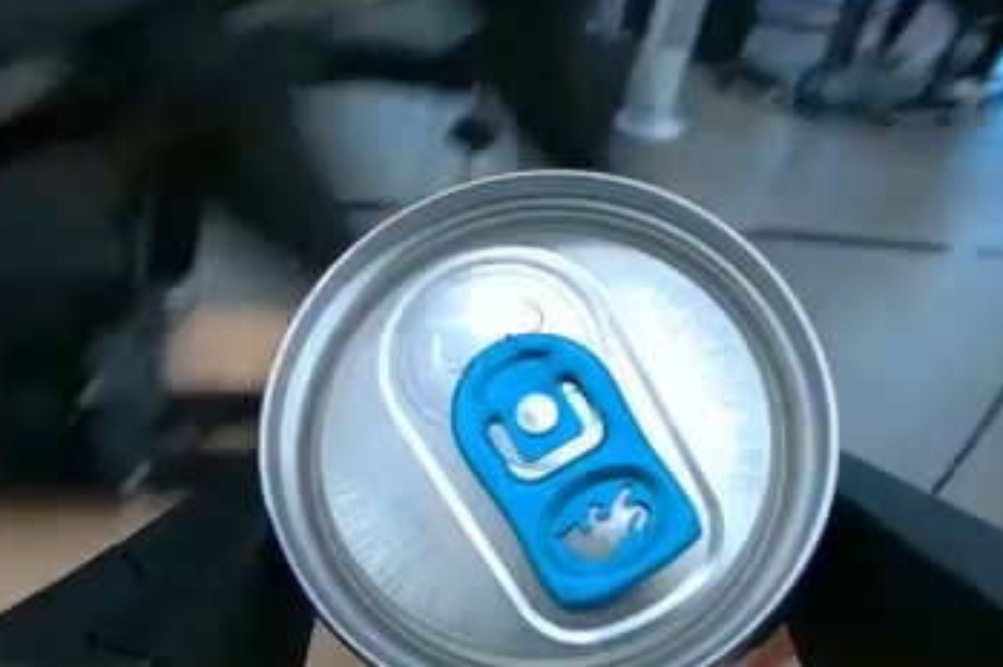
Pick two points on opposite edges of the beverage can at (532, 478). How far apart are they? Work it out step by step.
Actual size ≈ 5.1 cm
Edge pixels: (358, 653), (756, 255)
Size in pixels = √((756 − 358)² + (653 − 255)²) = 563 px
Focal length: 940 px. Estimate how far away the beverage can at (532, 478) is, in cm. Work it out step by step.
Distance = focal length × actual size ÷ size in pixels = 940 × 5.1 ÷ 563 = 8.5 cm
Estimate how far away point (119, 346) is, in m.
0.557
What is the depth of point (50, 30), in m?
0.142
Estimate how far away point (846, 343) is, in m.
2.610
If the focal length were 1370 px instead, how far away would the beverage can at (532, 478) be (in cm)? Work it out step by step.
Distance = focal length × actual size ÷ size in pixels = 1370 × 5.1 ÷ 563 = 12.4 cm
